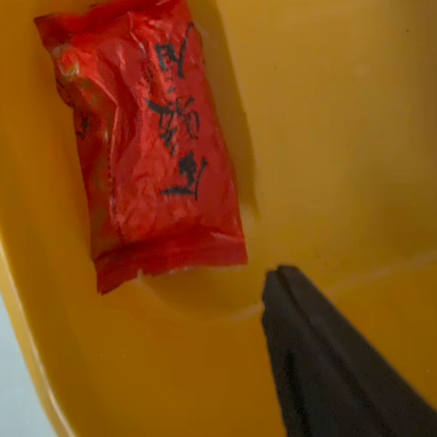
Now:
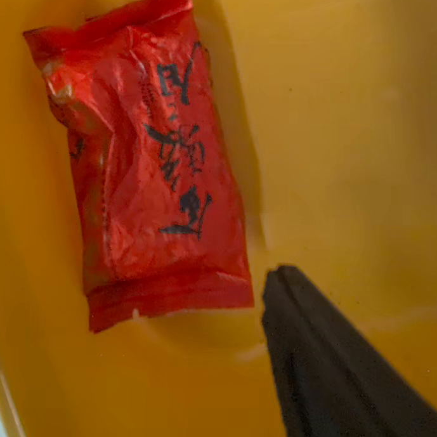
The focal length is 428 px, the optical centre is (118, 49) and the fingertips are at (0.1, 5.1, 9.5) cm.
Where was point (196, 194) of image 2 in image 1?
[193, 158]
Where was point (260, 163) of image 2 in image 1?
[252, 136]
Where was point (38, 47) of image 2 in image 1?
[47, 32]
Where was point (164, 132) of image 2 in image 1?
[163, 104]
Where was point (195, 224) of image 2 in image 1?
[192, 186]
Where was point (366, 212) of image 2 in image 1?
[349, 177]
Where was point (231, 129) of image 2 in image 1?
[223, 105]
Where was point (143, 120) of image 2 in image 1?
[143, 95]
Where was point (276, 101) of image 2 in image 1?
[265, 78]
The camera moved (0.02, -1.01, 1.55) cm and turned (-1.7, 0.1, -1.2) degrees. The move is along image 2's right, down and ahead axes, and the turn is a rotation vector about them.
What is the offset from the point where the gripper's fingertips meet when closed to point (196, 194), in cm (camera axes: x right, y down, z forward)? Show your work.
Match in image 1: (193, 158)
Lens distortion: small
With the camera's turn undone = (193, 158) rotated by (1.7, -0.1, 1.2) degrees = (190, 146)
Disparity in y = 146 - 194 = -48 px
Pixels from centre = 146 - 49 = 97 px
Depth = (focal length * move down - pixels from centre * move ahead) / disparity = (428 * (-1.01) - 97 * 1.55) / (-48) = (-432.28 - 150.35) / (-48) = -582.63 / (-48) = 12.1 cm
Right of the camera ~ 2.2 cm
Down from the camera ~ 3.8 cm
Offset = (right, down, depth) - fingertips = (2.2, 3.8, 12.1) - (0.1, 5.1, 9.5) = (2.1, -1.3, 2.6) cm
Between the fingers? no
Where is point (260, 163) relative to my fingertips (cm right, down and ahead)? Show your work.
Match in image 1: (252, 136)
Lens distortion: small
With the camera's turn undone = (252, 136) rotated by (1.7, -0.1, 1.2) degrees = (249, 126)
Disparity in y = 126 - 163 = -37 px
Pixels from centre = 126 - 49 = 77 px
Depth = (focal length * move down - pixels from centre * move ahead) / disparity = (428 * (-1.01) - 77 * 1.55) / (-37) = (-432.28 - 119.35) / (-37) = -551.63 / (-37) = 14.9 cm
Right of the camera ~ 5.0 cm
Down from the camera ~ 3.7 cm
Offset = (right, down, depth) - fingertips = (5.0, 3.7, 14.9) - (0.1, 5.1, 9.5) = (4.9, -1.4, 5.4) cm
Between the fingers? no
